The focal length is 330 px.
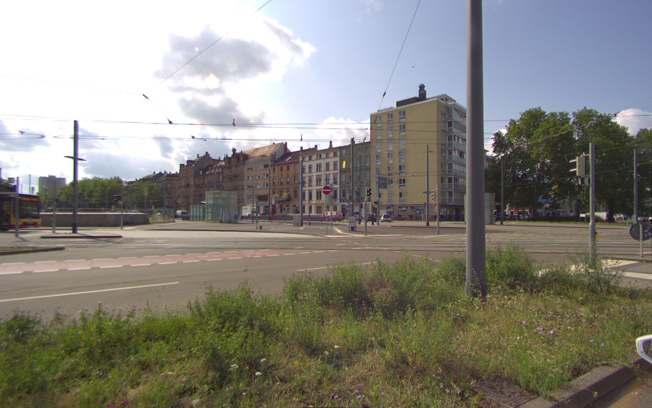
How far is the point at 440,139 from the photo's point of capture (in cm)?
6626

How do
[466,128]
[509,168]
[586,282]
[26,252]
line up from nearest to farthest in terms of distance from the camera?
[466,128] < [586,282] < [26,252] < [509,168]

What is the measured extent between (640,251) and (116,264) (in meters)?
17.9

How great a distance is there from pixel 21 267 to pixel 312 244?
9.50m

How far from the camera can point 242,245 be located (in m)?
14.6

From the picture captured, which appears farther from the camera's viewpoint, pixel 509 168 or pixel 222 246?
pixel 509 168

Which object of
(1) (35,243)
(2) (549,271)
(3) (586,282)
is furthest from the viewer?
(1) (35,243)

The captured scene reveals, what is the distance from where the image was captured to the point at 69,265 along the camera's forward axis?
8.78 m

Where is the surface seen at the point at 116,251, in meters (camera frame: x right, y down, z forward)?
(-7.54, 1.55, 11.91)

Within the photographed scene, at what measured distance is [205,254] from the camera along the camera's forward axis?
11.5 meters

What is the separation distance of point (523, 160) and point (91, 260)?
6472 cm

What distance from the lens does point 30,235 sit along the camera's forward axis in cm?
1959

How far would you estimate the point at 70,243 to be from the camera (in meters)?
15.1

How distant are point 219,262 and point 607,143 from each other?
6948 cm

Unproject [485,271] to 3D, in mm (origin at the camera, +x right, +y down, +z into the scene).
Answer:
(3163, 1259, 6737)

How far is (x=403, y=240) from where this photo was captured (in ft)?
55.4

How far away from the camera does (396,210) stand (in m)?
69.8

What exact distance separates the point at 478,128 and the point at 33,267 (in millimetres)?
10779

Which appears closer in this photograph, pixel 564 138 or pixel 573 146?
pixel 564 138

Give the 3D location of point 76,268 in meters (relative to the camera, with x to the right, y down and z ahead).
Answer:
(-6.35, 1.50, 8.43)

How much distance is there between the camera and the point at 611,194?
64.2 meters

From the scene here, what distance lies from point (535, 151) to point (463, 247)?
6346cm

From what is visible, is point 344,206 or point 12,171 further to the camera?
point 344,206
